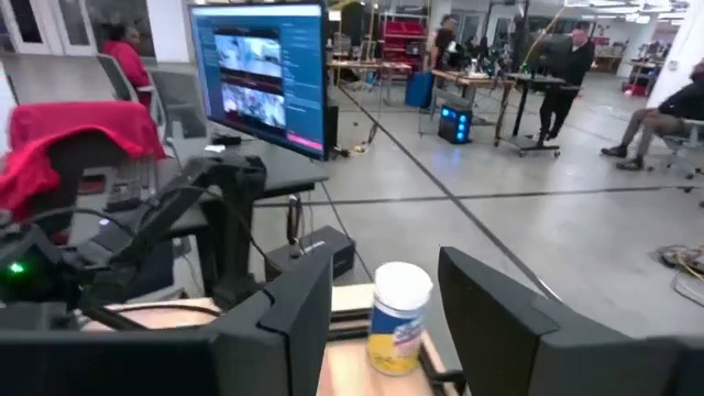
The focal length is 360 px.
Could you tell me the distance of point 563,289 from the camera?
2373 millimetres

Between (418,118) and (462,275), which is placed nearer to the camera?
(462,275)

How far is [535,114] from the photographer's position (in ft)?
19.185

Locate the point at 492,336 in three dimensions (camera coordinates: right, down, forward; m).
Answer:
(0.029, 0.028, 0.072)

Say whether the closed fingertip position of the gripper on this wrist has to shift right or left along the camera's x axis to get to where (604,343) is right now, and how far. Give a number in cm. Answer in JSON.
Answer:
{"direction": "right", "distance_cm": 2.7}

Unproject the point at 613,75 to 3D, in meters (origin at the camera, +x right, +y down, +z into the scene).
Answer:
(4.010, -1.901, 5.409)

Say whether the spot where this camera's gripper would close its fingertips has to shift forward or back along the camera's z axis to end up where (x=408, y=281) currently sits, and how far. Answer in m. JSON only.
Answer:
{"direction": "forward", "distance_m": 0.570}

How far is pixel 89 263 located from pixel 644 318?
2.807 metres

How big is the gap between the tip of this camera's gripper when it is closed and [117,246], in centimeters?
48.3

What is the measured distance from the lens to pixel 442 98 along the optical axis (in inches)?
225.55

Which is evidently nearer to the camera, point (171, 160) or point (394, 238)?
point (171, 160)

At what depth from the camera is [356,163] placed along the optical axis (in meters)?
4.280

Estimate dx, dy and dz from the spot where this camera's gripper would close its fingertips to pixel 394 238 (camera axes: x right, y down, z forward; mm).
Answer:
(330, 294, 2759)

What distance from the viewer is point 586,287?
240.7 cm

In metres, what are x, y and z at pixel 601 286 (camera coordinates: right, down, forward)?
(1.713, 0.600, 2.426)

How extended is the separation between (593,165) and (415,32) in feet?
11.205

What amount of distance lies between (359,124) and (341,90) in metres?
1.348

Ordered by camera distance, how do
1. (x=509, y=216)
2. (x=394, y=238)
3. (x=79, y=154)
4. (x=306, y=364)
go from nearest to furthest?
1. (x=306, y=364)
2. (x=79, y=154)
3. (x=394, y=238)
4. (x=509, y=216)

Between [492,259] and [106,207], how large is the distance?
7.977ft

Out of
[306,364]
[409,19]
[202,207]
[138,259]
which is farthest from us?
[409,19]

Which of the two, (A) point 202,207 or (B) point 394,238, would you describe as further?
(B) point 394,238

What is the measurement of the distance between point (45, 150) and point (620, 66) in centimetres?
677.2

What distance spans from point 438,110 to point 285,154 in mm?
5286

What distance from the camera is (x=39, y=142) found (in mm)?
1353

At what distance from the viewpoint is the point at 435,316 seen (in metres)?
2.126

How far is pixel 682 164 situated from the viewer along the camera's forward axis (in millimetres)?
4771

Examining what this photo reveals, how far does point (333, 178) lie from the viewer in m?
3.847
